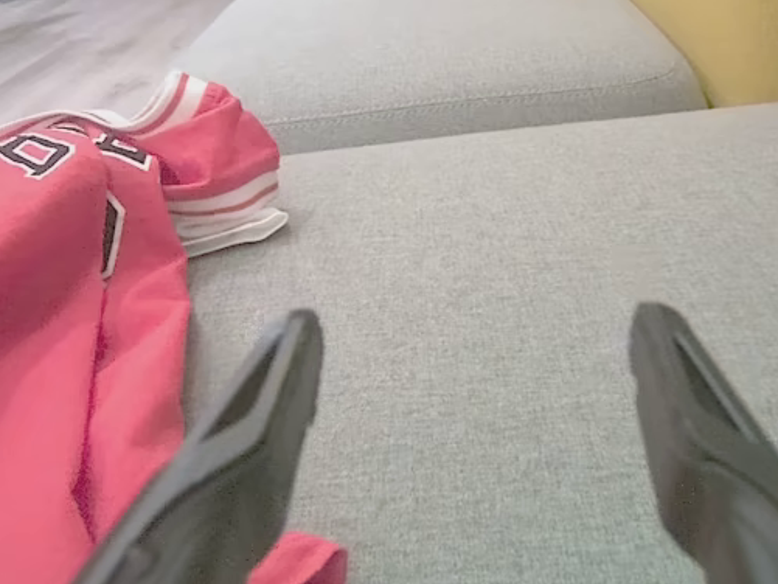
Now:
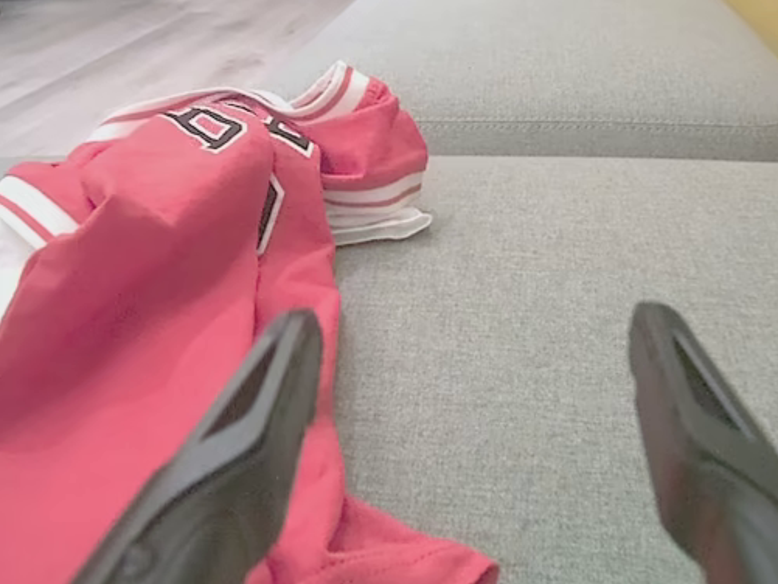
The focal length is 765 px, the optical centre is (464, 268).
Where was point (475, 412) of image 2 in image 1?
[333, 402]
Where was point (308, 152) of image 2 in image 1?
[145, 166]
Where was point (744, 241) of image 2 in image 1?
[599, 196]
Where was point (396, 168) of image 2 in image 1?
[245, 170]
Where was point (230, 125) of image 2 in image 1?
[57, 148]
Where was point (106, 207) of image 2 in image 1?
out of view
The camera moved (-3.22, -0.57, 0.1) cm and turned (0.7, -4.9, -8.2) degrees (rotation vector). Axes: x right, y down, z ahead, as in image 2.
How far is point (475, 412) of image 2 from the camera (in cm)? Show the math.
Same point in image 1: (333, 402)
Lens distortion: small
Without the rotation = (333, 402) rotated by (-0.7, 4.9, 8.2) degrees = (381, 395)
Parallax in x = 381 - 475 = -94 px
Pixels from centre = 381 - 464 = -83 px
Depth = (focal length * move right - pixels from centre * move ahead) / parallax = (765 * (-3.22) - (-83) * 0.1) / (-94) = (-2463.3 - (-8.3)) / (-94) = -2455 / (-94) = 26.1 cm
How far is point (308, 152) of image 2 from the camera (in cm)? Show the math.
Same point in image 1: (145, 166)
Lens distortion: small
Without the rotation = (145, 166) rotated by (-0.7, 4.9, 8.2) degrees = (236, 140)
Parallax in x = 236 - 308 = -72 px
Pixels from centre = 236 - 464 = -228 px
Depth = (focal length * move right - pixels from centre * move ahead) / parallax = (765 * (-3.22) - (-228) * 0.1) / (-72) = (-2463.3 - (-22.8)) / (-72) = -2440.5 / (-72) = 33.9 cm
